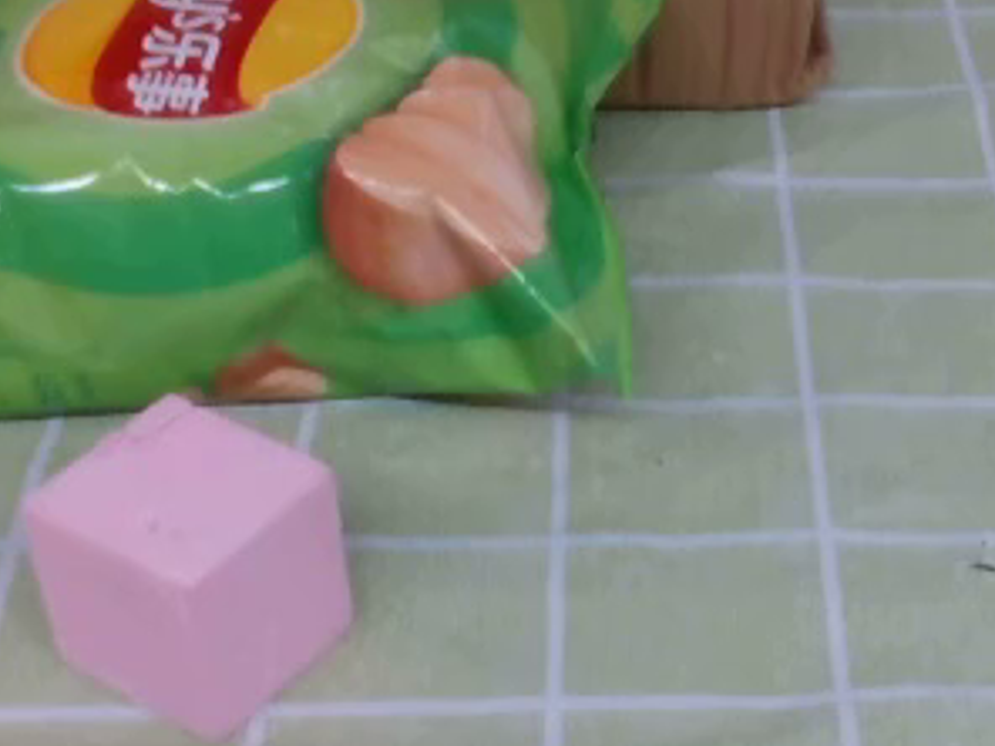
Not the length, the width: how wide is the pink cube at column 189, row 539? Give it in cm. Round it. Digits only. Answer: 5
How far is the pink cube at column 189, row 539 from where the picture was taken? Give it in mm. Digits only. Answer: 319
